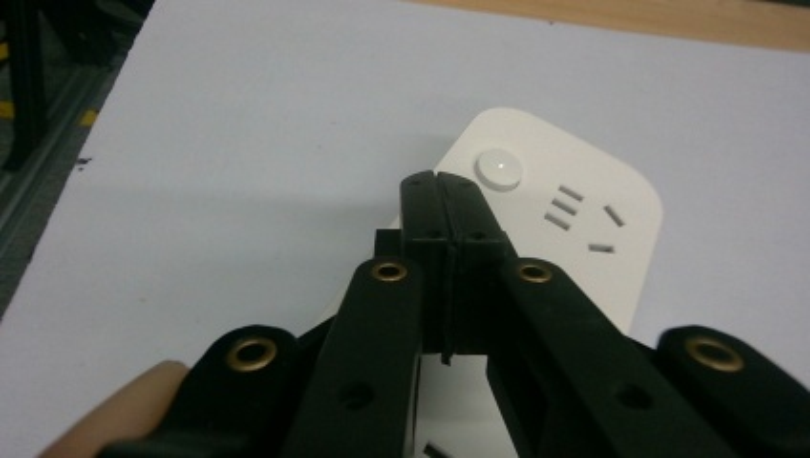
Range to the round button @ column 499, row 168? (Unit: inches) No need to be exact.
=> That's 5 in.
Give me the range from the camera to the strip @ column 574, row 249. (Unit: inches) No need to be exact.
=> About 5 in from the camera.
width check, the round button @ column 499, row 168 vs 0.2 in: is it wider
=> Yep
